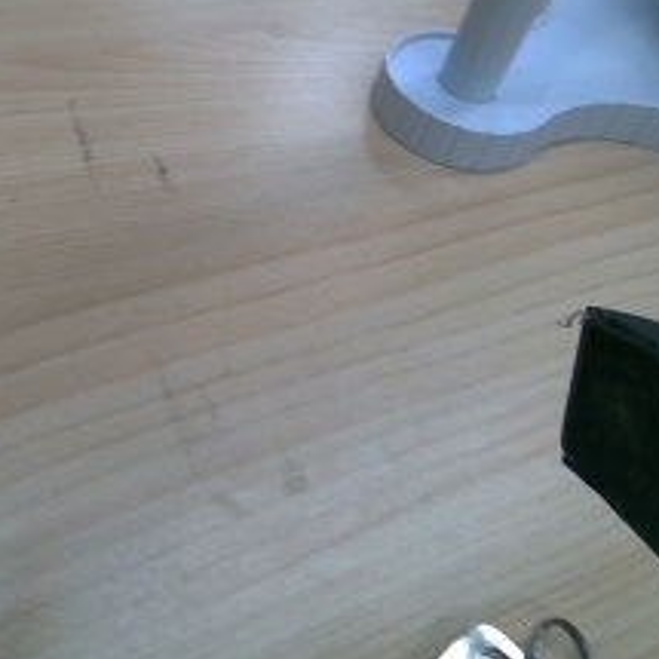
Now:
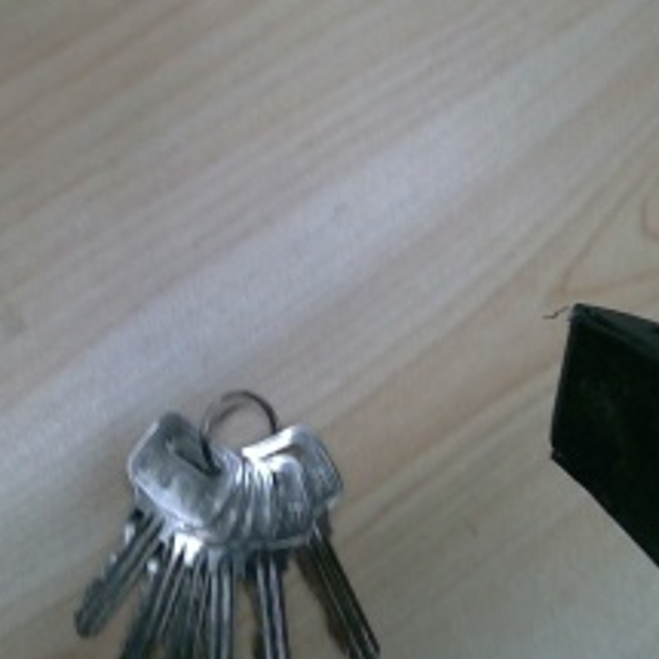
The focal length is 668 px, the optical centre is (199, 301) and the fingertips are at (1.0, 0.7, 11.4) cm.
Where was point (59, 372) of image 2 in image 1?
[343, 546]
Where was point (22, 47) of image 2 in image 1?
[323, 229]
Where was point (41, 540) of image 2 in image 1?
out of view
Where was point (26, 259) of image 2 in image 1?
[313, 417]
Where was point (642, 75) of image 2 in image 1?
out of view
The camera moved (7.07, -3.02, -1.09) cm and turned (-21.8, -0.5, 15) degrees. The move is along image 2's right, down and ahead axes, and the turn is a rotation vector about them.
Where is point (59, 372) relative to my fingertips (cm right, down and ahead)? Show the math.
Match in image 1: (343, 546)
Lens distortion: small
Without the rotation = (343, 546) rotated by (21.8, 0.5, -15) degrees = (365, 241)
Disparity in x = 365 - 59 = 306 px
Pixels from centre = 365 - 199 = 166 px
Depth = (focal length × move right - pixels from centre × move ahead) / disparity = (668 × 7.07 - 166 × (-1.09)) / 306 = (4722.76 - (-180.94)) / 306 = 4903.7 / 306 = 16.0 cm
Right of the camera = (x - centre x) × depth / focal length = (59 - 199) × 16.0 / 668 = -3.4 cm
Down from the camera = (y - centre y) × depth / focal length = (372 - 301) × 16.0 / 668 = 1.7 cm
Offset = (right, down, depth) - fingertips = (-3.4, 1.7, 16.0) - (1.0, 0.7, 11.4) = (-4.4, 1.0, 4.6) cm
Between the fingers? no
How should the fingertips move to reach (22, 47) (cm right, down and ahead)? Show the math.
Match in image 1: (323, 229)
Lens distortion: small
Without the rotation = (323, 229) rotated by (21.8, 0.5, -15) degrees = (284, -88)
Disparity in x = 284 - 22 = 262 px
Pixels from centre = 284 - 199 = 85 px
Depth = (focal length × move right - pixels from centre × move ahead) / disparity = (668 × 7.07 - 85 × (-1.09)) / 262 = (4722.76 - (-92.65)) / 262 = 4815.41 / 262 = 18.4 cm
Right of the camera = (x - centre x) × depth / focal length = (22 - 199) × 18.4 / 668 = -4.9 cm
Down from the camera = (y - centre y) × depth / focal length = (47 - 301) × 18.4 / 668 = -7.0 cm
Offset = (right, down, depth) - fingertips = (-4.9, -7.0, 18.4) - (1.0, 0.7, 11.4) = (-5.9, -7.7, 7.0) cm
Between the fingers? no
